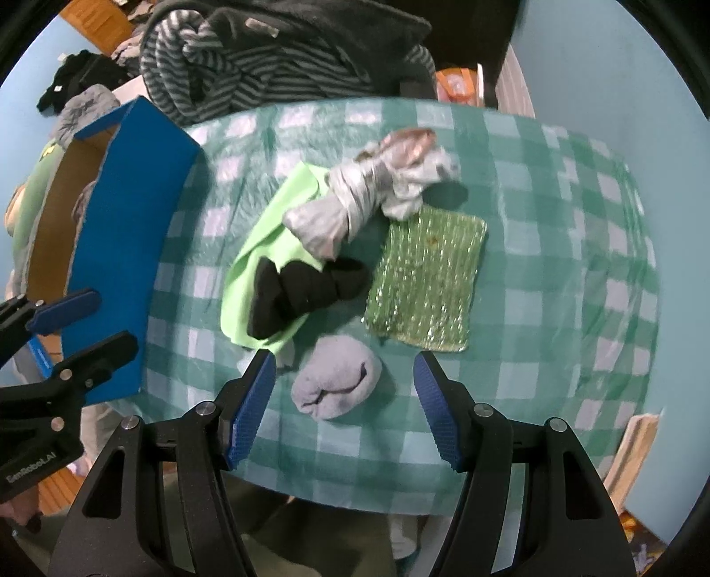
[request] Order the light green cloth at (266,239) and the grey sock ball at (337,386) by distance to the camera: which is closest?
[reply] It's the grey sock ball.
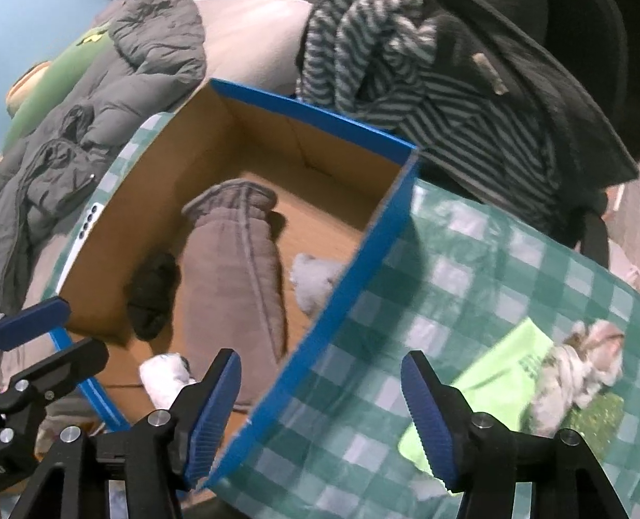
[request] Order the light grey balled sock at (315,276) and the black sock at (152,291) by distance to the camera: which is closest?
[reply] It's the light grey balled sock.
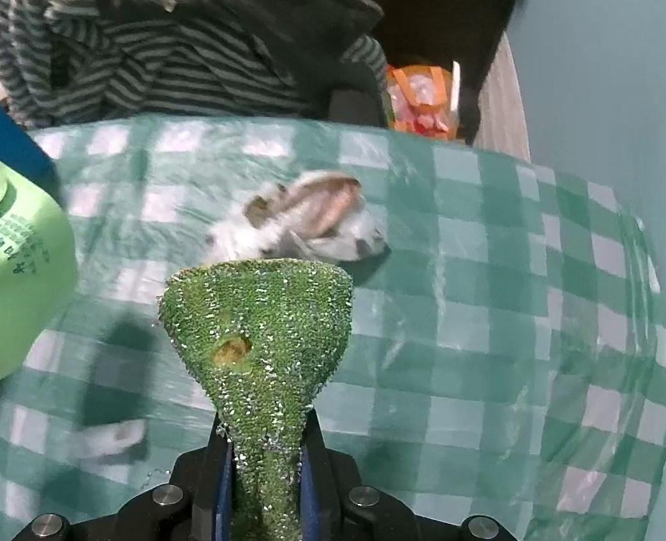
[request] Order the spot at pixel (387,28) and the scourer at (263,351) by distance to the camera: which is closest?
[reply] It's the scourer at (263,351).
